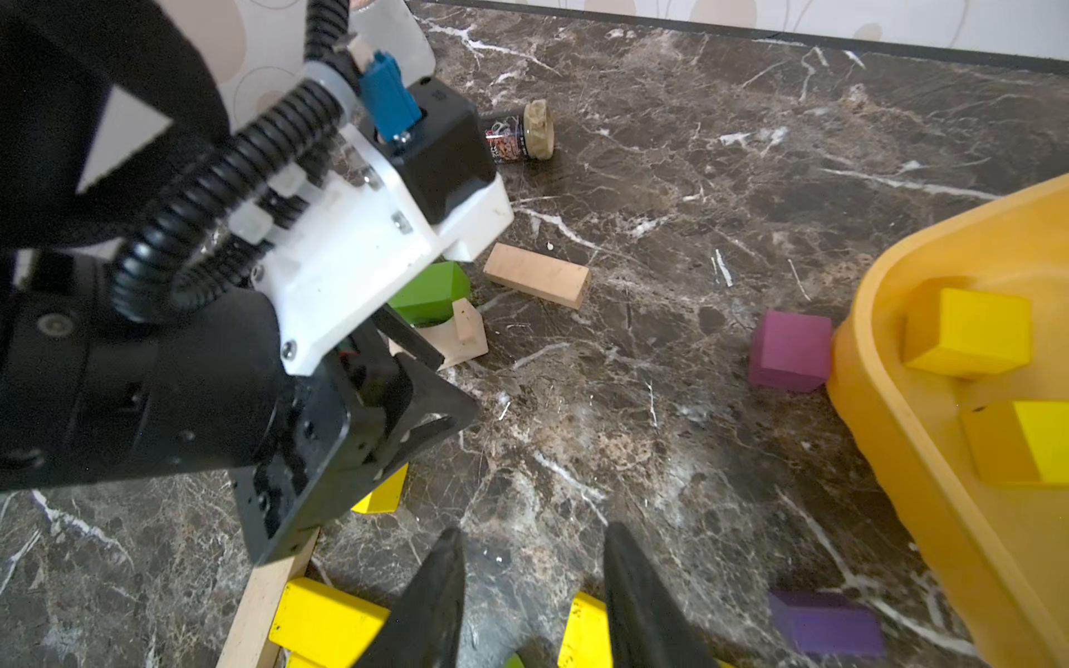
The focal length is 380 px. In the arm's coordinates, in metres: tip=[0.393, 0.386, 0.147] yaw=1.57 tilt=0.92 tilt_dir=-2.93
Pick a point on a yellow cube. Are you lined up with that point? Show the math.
Yellow cube: pixel (384, 504)
Spot straight below the gripper: (596, 527)
Offset right in the image ≈ -0.131 m
Offset up in the image ≈ 0.011 m
Image right, in the arm's axes = (cos(yaw), sin(yaw)) = (cos(1.57), sin(1.57)) = (0.001, 1.000)
Image up, in the arm's axes = (-sin(yaw), cos(yaw)) = (-1.000, 0.001)
Move = offset right · image right + offset up · image up = -0.131 · (0.001, 1.000) + 0.011 · (-1.000, 0.001) = (-0.011, -0.131) m
Goal = tip + move = (0.393, 0.386) + (-0.011, -0.131) = (0.382, 0.255) m
Length of the move = √((-0.011)² + (-0.131)²) = 0.131 m
Lined up (within 0.02 m)? 0.131 ≥ 0.02, so no
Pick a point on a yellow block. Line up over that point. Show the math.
Yellow block: pixel (966, 330)
Spot straight below the gripper: (596, 527)
Offset right in the image ≈ 0.174 m
Offset up in the image ≈ 0.077 m
Image right, in the arm's axes = (cos(yaw), sin(yaw)) = (cos(1.57), sin(1.57)) = (0.001, 1.000)
Image up, in the arm's axes = (-sin(yaw), cos(yaw)) = (-1.000, 0.001)
Move = offset right · image right + offset up · image up = 0.174 · (0.001, 1.000) + 0.077 · (-1.000, 0.001) = (-0.077, 0.174) m
Goal = tip + move = (0.393, 0.386) + (-0.077, 0.174) = (0.316, 0.560) m
Length of the move = √((-0.077)² + 0.174²) = 0.190 m
Lined up already (within 0.02 m)? 0.190 ≥ 0.02, so no
